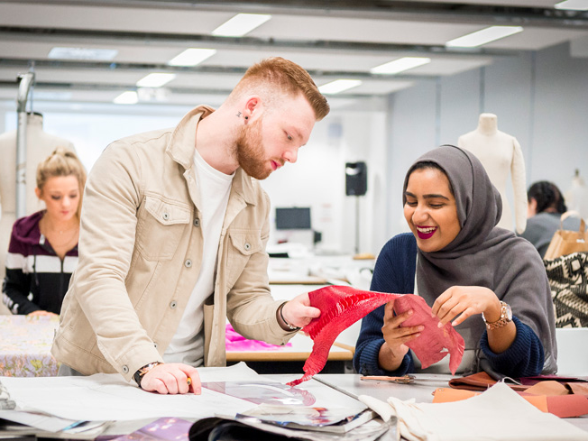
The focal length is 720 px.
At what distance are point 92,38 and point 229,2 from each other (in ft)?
7.81

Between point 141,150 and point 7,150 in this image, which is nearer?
point 141,150

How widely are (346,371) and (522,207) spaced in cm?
274

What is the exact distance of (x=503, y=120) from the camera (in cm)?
992

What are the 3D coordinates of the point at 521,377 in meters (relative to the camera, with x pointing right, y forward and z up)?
(0.64, 2.04, -0.44)

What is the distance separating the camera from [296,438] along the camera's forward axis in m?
1.33

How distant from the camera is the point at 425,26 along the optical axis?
7.71 metres

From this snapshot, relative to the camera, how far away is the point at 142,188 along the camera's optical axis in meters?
1.89

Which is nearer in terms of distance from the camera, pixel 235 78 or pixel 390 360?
pixel 390 360

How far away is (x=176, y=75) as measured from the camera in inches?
428

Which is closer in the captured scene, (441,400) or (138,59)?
(441,400)

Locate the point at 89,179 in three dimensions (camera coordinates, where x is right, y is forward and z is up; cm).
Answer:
(-53, 186, 11)

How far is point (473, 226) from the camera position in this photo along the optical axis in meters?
2.23

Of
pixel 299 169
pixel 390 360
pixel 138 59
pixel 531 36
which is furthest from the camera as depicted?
pixel 299 169

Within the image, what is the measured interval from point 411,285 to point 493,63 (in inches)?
340

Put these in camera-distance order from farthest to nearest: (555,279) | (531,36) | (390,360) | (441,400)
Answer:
(531,36), (555,279), (390,360), (441,400)

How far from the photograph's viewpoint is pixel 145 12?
279 inches

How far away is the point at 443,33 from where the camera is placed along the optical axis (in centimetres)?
810

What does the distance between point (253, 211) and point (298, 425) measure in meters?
0.85

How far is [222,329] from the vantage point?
6.80 feet

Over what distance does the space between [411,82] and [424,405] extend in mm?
10269

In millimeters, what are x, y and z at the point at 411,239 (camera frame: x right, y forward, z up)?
(390, 2396, -63)

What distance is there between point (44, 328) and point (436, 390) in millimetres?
2109
